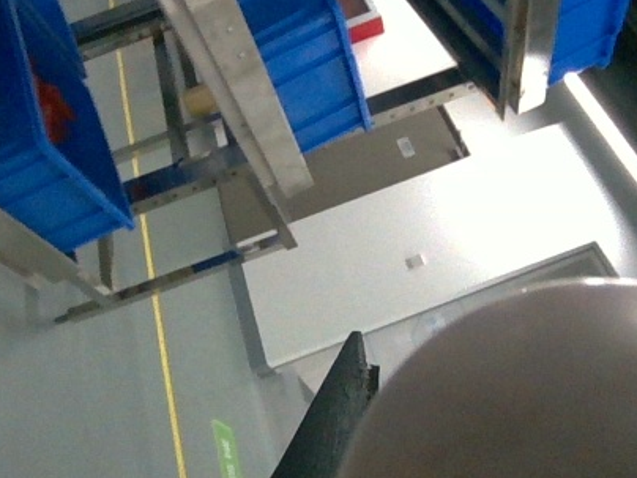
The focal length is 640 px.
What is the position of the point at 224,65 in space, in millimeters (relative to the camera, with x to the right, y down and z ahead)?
(-150, -280, 1012)

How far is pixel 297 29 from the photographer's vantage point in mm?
1048

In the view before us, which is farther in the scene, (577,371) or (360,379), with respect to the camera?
(360,379)

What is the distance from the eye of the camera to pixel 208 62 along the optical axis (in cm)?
99.9

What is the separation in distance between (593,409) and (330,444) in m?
0.04

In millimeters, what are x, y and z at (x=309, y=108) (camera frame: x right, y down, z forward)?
(-16, -259, 1237)

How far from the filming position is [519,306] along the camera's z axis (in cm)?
7.8

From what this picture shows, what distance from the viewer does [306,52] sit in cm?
110.3

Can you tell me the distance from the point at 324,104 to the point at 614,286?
3.943ft

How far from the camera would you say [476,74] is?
145.3cm

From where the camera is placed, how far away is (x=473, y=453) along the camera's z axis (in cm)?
6.7

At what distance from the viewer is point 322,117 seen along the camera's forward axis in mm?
1272

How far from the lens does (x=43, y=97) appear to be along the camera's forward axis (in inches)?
56.79

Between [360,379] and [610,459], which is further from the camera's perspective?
[360,379]

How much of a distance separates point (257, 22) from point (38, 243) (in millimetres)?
670

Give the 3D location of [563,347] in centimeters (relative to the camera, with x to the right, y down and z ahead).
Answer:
(2.8, 1.2, 7.0)

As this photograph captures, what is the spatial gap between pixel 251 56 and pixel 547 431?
1020 millimetres

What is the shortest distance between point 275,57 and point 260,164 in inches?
11.35

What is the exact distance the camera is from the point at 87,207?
4.410ft
